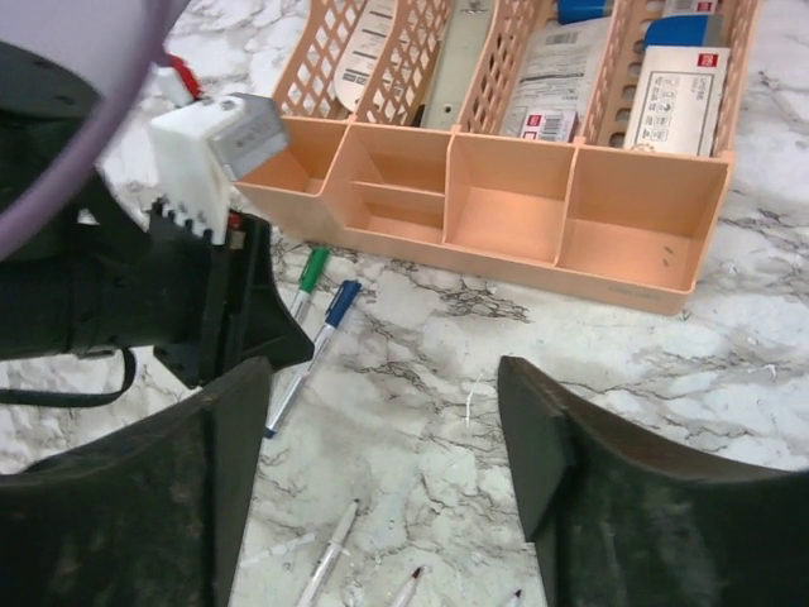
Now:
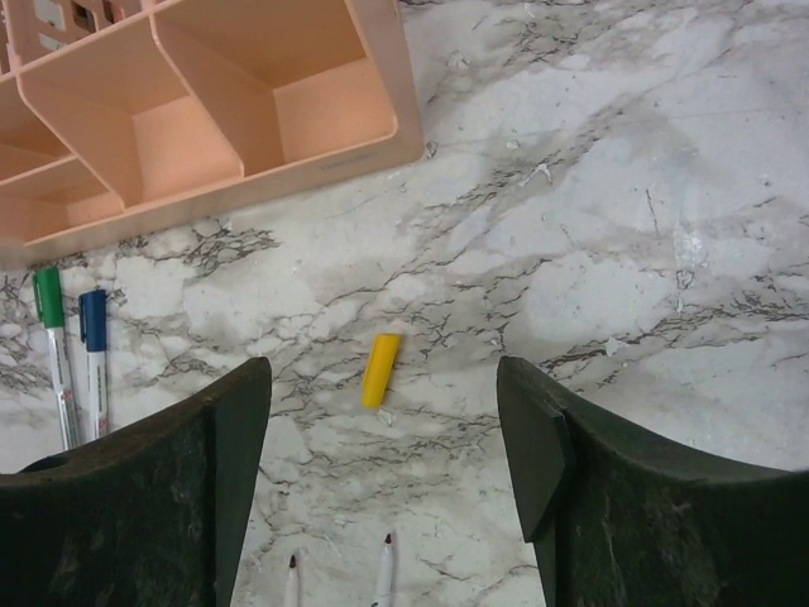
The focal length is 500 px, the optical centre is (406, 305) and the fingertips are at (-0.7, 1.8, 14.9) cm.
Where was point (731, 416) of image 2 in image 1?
out of view
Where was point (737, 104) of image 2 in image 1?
out of view
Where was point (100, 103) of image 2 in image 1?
[466, 170]
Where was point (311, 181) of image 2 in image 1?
[582, 292]
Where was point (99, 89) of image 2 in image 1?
[479, 164]
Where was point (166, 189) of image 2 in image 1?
[472, 243]
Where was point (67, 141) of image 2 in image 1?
[448, 184]
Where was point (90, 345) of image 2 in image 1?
[330, 319]
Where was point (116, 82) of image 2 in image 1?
[495, 166]
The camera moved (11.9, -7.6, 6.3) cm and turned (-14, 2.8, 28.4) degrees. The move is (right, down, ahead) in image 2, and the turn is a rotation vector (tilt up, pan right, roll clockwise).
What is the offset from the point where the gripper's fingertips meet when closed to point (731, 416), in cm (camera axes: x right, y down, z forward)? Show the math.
Same point in image 1: out of view, so can't triangulate
Depth by eye ≈ 21.9 cm
Right of the camera ≈ 14.4 cm
Down from the camera ≈ 4.9 cm
From the fingertips = (right, down, depth) − fingertips = (14.4, 4.9, 21.9) − (-0.7, 1.8, 14.9) = (15.1, 3.1, 7.0) cm
Would closing now pinch that exact spot? no
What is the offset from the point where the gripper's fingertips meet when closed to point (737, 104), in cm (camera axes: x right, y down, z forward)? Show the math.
Same point in image 1: out of view, so can't triangulate
Depth by eye ≈ 21.3 cm
Right of the camera ≈ 14.3 cm
Down from the camera ≈ -8.7 cm
From the fingertips = (right, down, depth) − fingertips = (14.3, -8.7, 21.3) − (-0.7, 1.8, 14.9) = (15.0, -10.5, 6.4) cm
Would closing now pinch that exact spot? no
